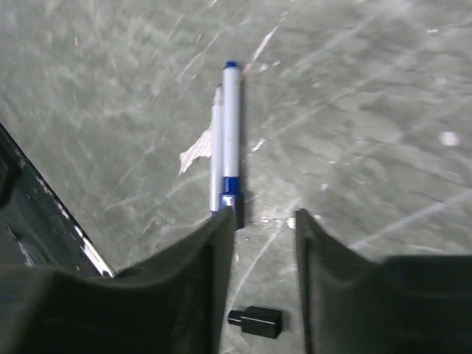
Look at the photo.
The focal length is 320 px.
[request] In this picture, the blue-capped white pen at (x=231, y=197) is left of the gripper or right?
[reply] Left.
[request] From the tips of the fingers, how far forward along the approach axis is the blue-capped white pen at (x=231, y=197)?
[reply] 3.4 centimetres.
